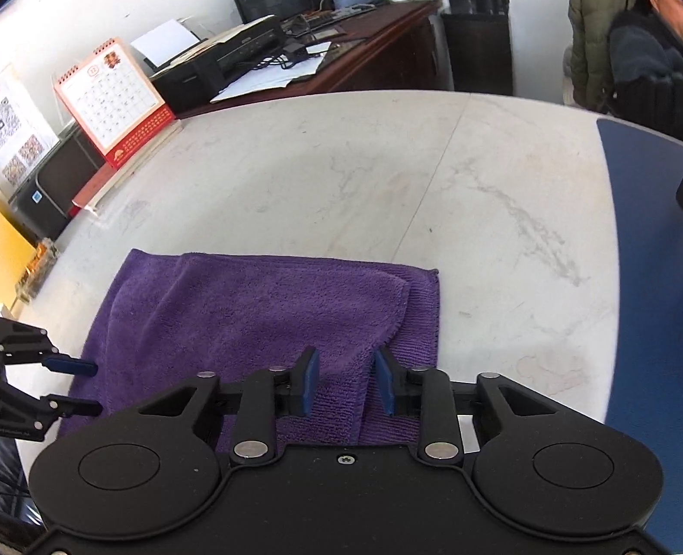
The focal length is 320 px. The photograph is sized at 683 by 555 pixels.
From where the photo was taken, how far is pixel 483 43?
1.10 meters

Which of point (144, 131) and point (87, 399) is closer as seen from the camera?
point (87, 399)

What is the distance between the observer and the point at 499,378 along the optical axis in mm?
83

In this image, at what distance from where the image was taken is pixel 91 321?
29.7 centimetres

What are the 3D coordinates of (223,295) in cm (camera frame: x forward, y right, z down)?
(24.0, -9.2, 1.3)

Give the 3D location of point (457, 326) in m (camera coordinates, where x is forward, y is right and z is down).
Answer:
(0.175, 0.066, 0.028)

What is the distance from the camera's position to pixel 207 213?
0.33m

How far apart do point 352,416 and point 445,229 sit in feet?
0.46

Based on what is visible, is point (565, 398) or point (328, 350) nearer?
point (565, 398)

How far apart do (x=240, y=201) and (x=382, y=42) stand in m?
0.80

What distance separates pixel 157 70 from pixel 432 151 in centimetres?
101.9

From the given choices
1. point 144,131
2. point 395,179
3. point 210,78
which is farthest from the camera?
point 210,78

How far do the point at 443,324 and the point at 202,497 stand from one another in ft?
0.53

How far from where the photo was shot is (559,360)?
0.468 feet

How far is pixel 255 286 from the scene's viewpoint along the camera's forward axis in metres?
0.24

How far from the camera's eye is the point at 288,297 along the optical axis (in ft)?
0.72

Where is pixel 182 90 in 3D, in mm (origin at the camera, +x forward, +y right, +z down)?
(734, -456, -535)

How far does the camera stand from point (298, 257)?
241 millimetres

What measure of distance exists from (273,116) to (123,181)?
0.35 meters

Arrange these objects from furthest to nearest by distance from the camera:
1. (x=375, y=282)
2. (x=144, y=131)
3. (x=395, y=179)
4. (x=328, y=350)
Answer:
(x=144, y=131) → (x=395, y=179) → (x=375, y=282) → (x=328, y=350)

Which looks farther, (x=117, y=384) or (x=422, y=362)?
(x=117, y=384)

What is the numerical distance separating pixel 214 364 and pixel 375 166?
215 mm

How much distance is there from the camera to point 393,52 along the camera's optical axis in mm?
898
